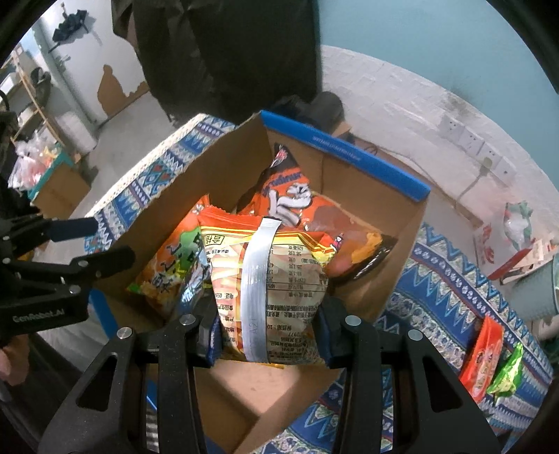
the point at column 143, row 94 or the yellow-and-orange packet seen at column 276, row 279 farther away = point at column 143, row 94
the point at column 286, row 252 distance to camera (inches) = 3.5
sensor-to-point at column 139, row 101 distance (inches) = 61.3
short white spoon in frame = False
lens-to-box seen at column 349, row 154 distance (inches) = 8.0
